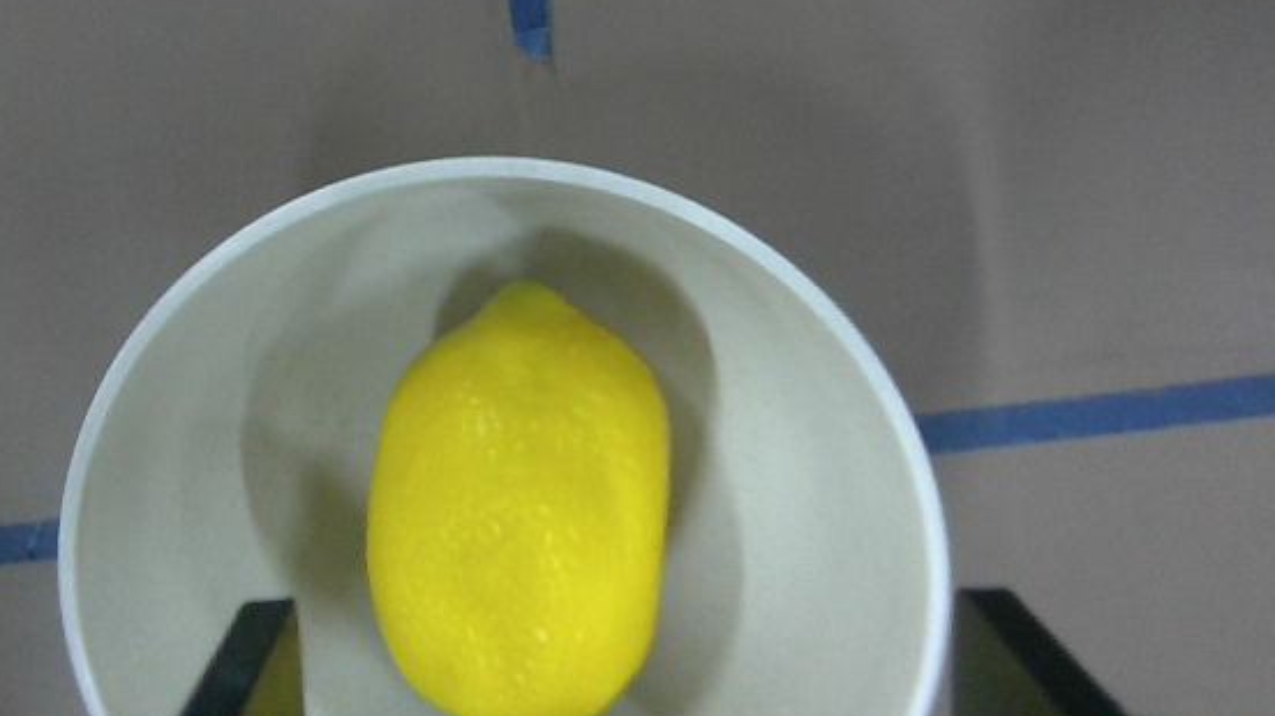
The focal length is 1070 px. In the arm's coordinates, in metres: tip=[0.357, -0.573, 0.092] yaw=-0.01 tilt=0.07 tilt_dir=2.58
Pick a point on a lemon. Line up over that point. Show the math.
Lemon: at (518, 543)
Going straight down, the gripper lands at: (617, 537)
Error right in the image ≈ -0.018 m
Error up in the image ≈ 0.000 m
Image right, in the arm's axes = (cos(yaw), sin(yaw)) = (cos(-0.01), sin(-0.01)) = (1.000, -0.010)
Image up, in the arm's axes = (-sin(yaw), cos(yaw)) = (0.010, 1.000)
Move = error right × image right + error up × image up = -0.018 × (1.000, -0.010) + 0.000 × (0.010, 1.000) = (-0.018, 0.000) m
New position = tip + move = (0.357, -0.573) + (-0.018, 0.000) = (0.339, -0.573) m
Length of the move = √((-0.018)² + 0.000²) = 0.018 m
Lined up before the move (within 0.02 m)? 0.018 < 0.02, so yes
